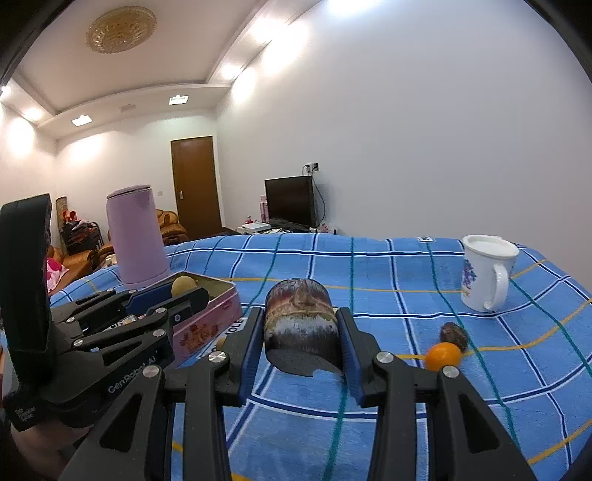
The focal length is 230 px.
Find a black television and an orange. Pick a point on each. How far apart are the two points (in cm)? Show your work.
Black television: at (291, 196), depth ≈ 204.3 cm
Orange: at (443, 355), depth ≈ 16.8 cm
Difference across the image ≈ 66.8 cm
Depth difference = 204.3 - 16.8 = 187.5 cm
Distance = sqrt(difference across the image^2 + depth difference^2) = sqrt(66.8^2 + 187.5^2) = 199.0 cm
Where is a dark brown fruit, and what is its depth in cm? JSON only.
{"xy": [451, 333], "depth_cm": 19.6}
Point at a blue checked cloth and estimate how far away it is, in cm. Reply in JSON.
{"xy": [282, 434], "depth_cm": 13.7}
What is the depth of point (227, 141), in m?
3.465
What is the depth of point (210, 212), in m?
4.263
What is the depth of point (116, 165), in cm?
293.0
